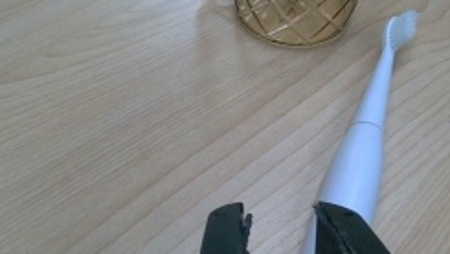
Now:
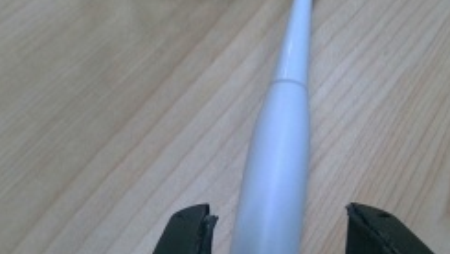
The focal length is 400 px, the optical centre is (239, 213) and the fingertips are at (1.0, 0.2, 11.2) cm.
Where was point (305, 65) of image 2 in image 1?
[384, 114]
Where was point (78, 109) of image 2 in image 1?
[181, 119]
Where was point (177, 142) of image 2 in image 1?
[261, 160]
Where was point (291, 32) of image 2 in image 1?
[373, 87]
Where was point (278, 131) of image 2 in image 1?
[356, 160]
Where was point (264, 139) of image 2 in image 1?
[343, 165]
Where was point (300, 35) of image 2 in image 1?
[381, 90]
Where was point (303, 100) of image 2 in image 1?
[380, 140]
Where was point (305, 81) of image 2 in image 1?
[382, 127]
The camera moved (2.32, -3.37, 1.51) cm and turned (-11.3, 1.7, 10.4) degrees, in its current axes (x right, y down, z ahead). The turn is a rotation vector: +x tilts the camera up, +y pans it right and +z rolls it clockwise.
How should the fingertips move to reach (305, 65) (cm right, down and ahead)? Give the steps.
In image 1: (384, 114)
Lens distortion: small
Without the rotation = (384, 114) rotated by (11.3, -1.7, -10.4) degrees = (353, 1)
Parallax in y = 1 - 65 = -64 px
Pixels from centre = 1 - 213 = -212 px
Depth = (focal length * move down - pixels from centre * move ahead) / parallax = (400 * (-3.37) - (-212) * 1.51) / (-64) = (-1348 - (-320.12)) / (-64) = -1027.88 / (-64) = 16.1 cm
Right of the camera = (x - centre x) * depth / focal length = (305 - 239) * 16.1 / 400 = 2.7 cm
Down from the camera = (y - centre y) * depth / focal length = (65 - 213) * 16.1 / 400 = -6.0 cm
From the fingertips = (right, down, depth) - fingertips = (2.7, -6.0, 16.1) - (1.0, 0.2, 11.2) = (1.7, -6.2, 4.9) cm
Would closing now pinch that exact spot? no
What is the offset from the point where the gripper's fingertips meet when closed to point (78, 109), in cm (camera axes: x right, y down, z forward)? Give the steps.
In image 1: (181, 119)
Lens distortion: small
Without the rotation = (181, 119) rotated by (11.3, -1.7, -10.4) degrees = (140, 45)
Parallax in y = 45 - 109 = -64 px
Pixels from centre = 45 - 213 = -168 px
Depth = (focal length * move down - pixels from centre * move ahead) / parallax = (400 * (-3.37) - (-168) * 1.51) / (-64) = (-1348 - (-253.68)) / (-64) = -1094.32 / (-64) = 17.1 cm
Right of the camera = (x - centre x) * depth / focal length = (78 - 239) * 17.1 / 400 = -6.9 cm
Down from the camera = (y - centre y) * depth / focal length = (109 - 213) * 17.1 / 400 = -4.4 cm
From the fingertips = (right, down, depth) - fingertips = (-6.9, -4.4, 17.1) - (1.0, 0.2, 11.2) = (-7.9, -4.6, 5.9) cm
Would closing now pinch that exact spot? no
